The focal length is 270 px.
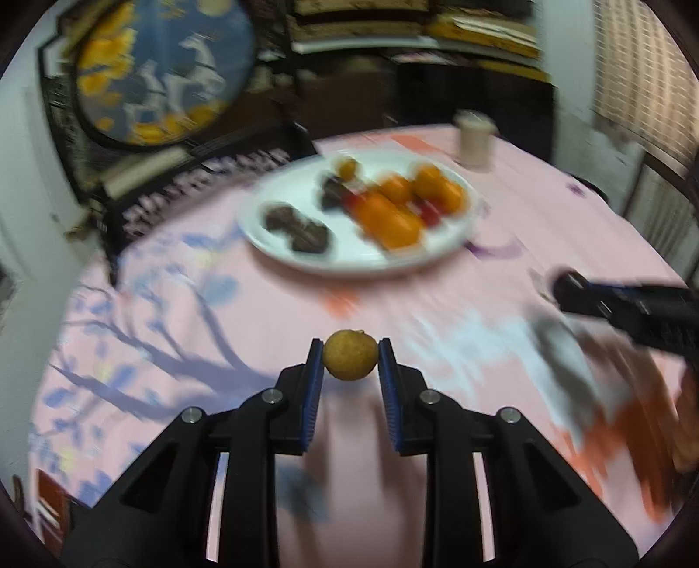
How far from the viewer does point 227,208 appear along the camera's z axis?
1.185ft

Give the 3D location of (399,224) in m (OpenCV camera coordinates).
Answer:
(0.041, -0.043, 0.216)

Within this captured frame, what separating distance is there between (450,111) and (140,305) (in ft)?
7.869

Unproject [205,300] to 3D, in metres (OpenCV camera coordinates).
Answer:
(-0.135, 0.022, 0.226)

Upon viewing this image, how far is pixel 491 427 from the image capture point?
6.6 cm

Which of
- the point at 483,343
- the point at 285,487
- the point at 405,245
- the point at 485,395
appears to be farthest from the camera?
the point at 405,245

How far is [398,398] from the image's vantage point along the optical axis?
3.14 inches

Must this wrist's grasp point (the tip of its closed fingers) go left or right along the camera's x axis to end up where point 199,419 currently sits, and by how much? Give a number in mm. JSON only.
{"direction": "left", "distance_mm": 45}

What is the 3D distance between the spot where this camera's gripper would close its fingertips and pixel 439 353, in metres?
0.076

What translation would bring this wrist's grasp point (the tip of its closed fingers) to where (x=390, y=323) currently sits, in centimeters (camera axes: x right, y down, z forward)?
(3.0, -0.1, 6.2)

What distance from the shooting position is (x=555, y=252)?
227mm

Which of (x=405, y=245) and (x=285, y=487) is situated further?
(x=405, y=245)

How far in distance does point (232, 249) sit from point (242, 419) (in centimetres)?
24.1

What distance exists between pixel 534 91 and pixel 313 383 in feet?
6.155

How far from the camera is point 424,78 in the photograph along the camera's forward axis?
6.442 ft

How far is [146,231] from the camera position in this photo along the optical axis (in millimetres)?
336

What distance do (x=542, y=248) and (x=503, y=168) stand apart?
227 mm

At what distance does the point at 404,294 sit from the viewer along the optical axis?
0.211m

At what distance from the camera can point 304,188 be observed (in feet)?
1.136

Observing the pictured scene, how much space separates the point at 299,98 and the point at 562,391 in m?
0.508

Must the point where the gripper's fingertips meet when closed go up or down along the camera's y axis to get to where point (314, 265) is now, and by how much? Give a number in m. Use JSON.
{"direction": "up", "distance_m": 0.043}

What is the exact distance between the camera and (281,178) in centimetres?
33.8

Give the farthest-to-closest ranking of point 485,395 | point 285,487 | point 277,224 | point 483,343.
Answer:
point 277,224 > point 483,343 > point 485,395 > point 285,487

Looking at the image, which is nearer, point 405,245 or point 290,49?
point 405,245

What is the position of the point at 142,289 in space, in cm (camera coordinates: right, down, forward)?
(-24.9, 1.6, 25.2)

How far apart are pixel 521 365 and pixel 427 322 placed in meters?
0.078

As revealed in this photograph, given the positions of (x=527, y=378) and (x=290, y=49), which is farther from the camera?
(x=290, y=49)
